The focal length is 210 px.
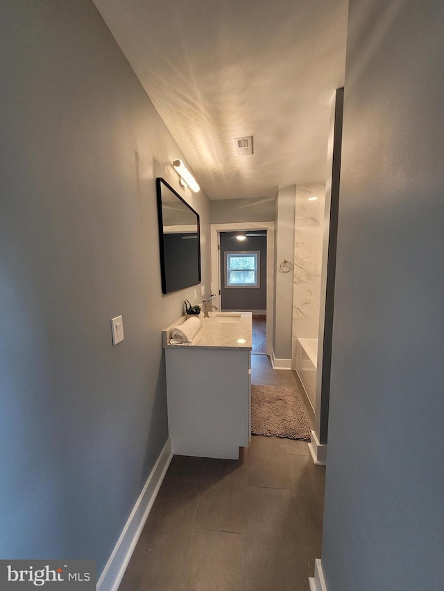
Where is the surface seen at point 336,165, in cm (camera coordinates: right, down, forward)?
(74, -84, 136)

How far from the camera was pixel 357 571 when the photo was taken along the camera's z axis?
625 millimetres

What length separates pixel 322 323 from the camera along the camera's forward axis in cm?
151

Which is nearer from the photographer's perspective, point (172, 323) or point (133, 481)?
point (133, 481)

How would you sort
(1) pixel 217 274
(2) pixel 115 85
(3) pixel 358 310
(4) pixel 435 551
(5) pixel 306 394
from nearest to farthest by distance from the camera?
(4) pixel 435 551 < (3) pixel 358 310 < (2) pixel 115 85 < (5) pixel 306 394 < (1) pixel 217 274

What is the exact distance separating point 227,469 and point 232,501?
217mm

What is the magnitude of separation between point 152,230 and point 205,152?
106 centimetres

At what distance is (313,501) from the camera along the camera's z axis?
4.32 ft

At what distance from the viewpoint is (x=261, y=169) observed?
2.23 metres

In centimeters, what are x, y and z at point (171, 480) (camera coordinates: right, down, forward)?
(-35, 127, 144)

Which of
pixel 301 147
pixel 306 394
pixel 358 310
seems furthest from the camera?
pixel 306 394

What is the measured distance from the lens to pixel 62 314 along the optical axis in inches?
27.5

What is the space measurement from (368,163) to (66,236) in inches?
38.6

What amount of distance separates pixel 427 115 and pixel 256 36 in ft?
3.36

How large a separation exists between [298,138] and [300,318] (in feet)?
6.65

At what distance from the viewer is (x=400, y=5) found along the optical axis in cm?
48

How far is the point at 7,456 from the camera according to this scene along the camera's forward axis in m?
0.54

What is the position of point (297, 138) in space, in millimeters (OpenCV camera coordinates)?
(605, -1260, 1693)

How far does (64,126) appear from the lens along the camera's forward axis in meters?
0.70

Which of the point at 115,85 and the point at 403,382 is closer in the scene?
the point at 403,382

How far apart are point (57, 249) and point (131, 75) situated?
3.49ft

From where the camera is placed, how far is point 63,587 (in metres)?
0.69

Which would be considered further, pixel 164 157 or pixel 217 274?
pixel 217 274
